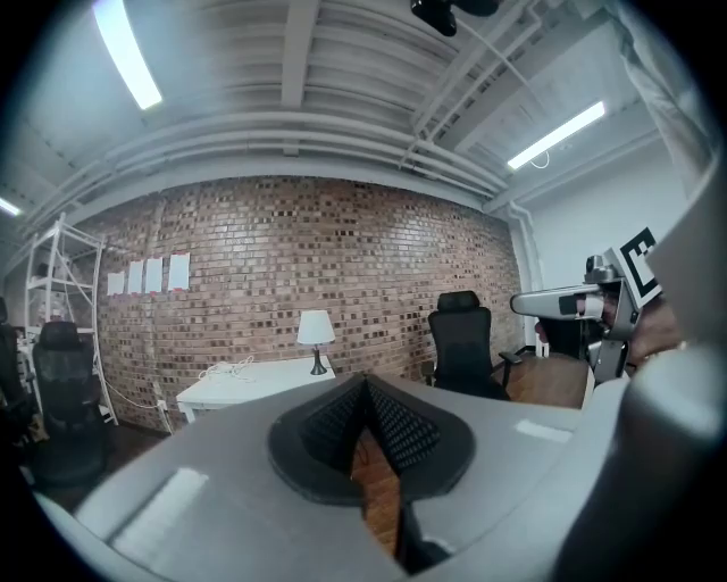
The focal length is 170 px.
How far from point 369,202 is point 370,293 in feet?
2.992

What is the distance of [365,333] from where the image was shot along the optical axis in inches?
56.12

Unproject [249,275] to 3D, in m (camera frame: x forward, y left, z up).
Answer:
(1.187, 0.877, 0.118)

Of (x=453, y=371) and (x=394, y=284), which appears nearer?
(x=453, y=371)

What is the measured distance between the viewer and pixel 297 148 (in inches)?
51.96

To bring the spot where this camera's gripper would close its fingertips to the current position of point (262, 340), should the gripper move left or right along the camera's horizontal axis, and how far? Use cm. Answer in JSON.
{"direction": "left", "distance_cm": 76.2}

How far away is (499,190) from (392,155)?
5.700ft

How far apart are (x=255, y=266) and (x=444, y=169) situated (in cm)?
213.5

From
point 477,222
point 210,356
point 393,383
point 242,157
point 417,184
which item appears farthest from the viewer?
point 477,222

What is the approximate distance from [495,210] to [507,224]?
2.150 feet

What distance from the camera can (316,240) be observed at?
1384 mm

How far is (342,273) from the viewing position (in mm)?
1423

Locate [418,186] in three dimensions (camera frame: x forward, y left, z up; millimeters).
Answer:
(1834, -688, 1266)

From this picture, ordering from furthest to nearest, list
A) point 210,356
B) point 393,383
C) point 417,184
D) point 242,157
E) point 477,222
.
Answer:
1. point 477,222
2. point 417,184
3. point 242,157
4. point 210,356
5. point 393,383

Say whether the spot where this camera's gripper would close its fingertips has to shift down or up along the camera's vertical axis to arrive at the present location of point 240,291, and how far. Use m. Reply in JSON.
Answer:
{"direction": "up", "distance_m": 0.048}

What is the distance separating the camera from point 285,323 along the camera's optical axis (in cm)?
123.8

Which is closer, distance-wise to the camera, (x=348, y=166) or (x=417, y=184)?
(x=348, y=166)

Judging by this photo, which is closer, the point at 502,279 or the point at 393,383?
the point at 393,383

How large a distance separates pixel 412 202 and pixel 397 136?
734mm

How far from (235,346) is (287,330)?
433mm

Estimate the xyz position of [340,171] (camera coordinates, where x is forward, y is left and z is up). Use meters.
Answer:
(1.530, 0.223, 1.227)

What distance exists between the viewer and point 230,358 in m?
1.067

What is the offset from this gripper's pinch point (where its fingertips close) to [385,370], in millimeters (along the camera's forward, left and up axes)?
(1334, -204, -659)

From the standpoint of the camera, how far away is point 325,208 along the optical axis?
1439mm

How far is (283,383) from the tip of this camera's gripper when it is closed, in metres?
0.914

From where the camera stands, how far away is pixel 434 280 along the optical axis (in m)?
1.726

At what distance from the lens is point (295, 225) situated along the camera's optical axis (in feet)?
4.399
